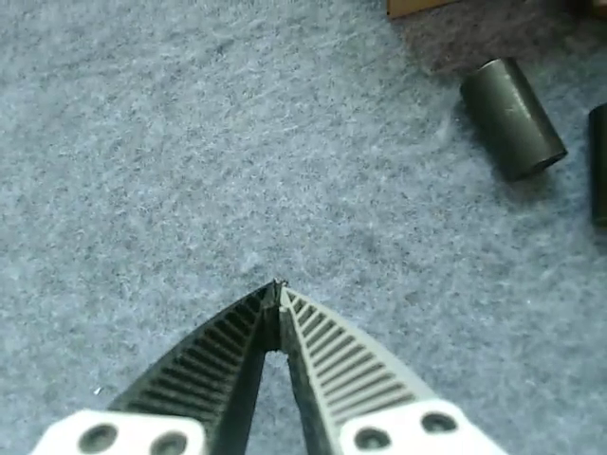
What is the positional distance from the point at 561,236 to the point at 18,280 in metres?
0.20

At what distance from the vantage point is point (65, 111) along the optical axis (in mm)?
186

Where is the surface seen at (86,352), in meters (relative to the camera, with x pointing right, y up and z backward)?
(-0.084, -0.048, -0.166)

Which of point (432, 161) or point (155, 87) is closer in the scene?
point (432, 161)

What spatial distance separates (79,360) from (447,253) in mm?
143

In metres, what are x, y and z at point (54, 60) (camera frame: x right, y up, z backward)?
(-0.111, 0.075, -0.192)

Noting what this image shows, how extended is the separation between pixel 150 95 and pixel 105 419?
13.7cm

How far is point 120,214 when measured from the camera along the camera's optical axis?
6.76 inches

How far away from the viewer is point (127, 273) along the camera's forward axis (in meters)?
0.17

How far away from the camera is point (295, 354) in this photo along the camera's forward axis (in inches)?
4.21

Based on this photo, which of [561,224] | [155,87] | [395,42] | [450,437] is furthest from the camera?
[155,87]

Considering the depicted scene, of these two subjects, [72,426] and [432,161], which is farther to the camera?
[432,161]

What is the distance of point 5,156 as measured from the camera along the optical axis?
0.19m

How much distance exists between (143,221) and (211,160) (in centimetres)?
3.6

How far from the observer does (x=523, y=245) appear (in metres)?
0.13

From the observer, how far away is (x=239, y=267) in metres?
0.16

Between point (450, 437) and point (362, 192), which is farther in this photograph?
point (362, 192)

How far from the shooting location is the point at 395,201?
0.15 metres

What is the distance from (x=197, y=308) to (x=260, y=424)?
4.6 cm

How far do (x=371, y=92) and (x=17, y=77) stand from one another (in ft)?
0.53

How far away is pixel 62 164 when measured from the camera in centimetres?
18.3

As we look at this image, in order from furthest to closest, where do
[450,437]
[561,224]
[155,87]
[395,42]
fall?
[155,87]
[395,42]
[561,224]
[450,437]

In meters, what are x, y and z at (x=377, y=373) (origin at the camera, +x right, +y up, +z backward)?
(0.015, -0.031, -0.090)
